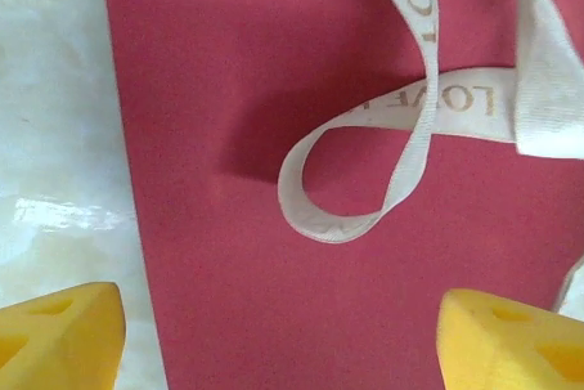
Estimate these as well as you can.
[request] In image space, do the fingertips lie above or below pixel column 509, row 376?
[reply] Above
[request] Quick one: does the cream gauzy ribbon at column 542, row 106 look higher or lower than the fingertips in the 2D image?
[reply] Higher
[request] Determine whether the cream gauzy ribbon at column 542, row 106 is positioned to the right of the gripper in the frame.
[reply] Yes
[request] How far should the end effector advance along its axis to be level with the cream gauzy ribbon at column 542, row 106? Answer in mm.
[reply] Around 70mm
